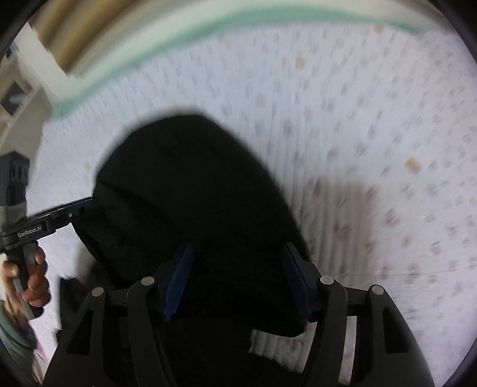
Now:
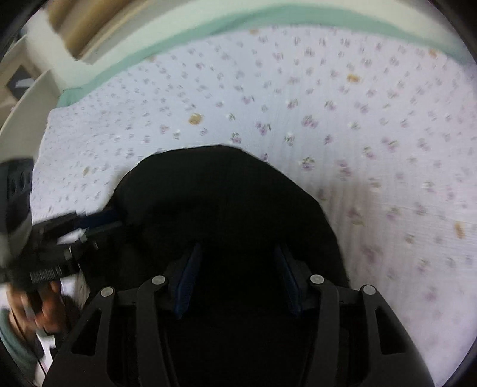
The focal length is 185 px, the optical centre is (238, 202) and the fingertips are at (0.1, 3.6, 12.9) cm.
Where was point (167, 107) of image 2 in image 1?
[155, 110]
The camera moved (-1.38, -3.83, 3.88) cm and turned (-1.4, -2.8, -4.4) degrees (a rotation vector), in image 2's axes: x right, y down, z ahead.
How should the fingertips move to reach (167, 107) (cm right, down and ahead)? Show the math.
Match in image 1: (155, 110)
Lens distortion: too large to triangulate
Estimated depth ~ 24.0 cm
Right of the camera ~ -10.7 cm
Down from the camera ~ -14.4 cm
Offset = (right, down, depth) - fingertips = (-10.7, -14.4, 24.0) - (0.1, 3.6, 12.9) = (-10.8, -18.0, 11.1) cm
Between the fingers? no
